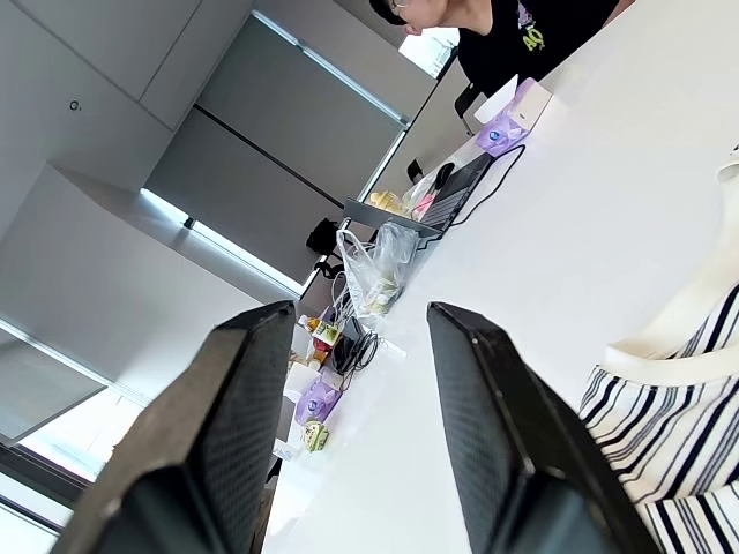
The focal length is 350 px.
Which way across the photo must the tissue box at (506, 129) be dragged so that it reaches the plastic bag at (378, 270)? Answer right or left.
Left.
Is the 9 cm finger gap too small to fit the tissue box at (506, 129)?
No.
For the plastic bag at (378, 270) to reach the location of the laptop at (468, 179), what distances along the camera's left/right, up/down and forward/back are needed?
Right 22.4 cm, up 22.8 cm, forward 2.9 cm.
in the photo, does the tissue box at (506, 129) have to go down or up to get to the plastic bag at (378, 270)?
Down.
